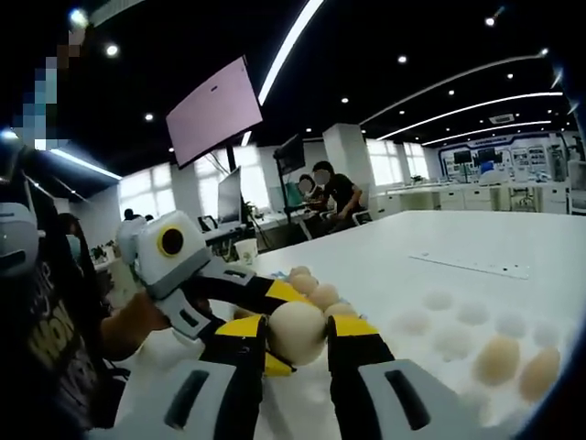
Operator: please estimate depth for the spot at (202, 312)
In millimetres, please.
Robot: Its depth is about 137 mm.
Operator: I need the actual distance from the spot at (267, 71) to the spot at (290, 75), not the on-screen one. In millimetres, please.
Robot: About 662 mm, straight-line.
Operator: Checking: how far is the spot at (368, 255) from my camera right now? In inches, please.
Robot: I'd estimate 19 in.
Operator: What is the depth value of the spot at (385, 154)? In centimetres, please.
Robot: It's roughly 527 cm from the lens.
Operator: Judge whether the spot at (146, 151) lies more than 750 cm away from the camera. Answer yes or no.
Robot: No
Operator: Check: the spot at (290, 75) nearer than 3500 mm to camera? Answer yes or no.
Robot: Yes
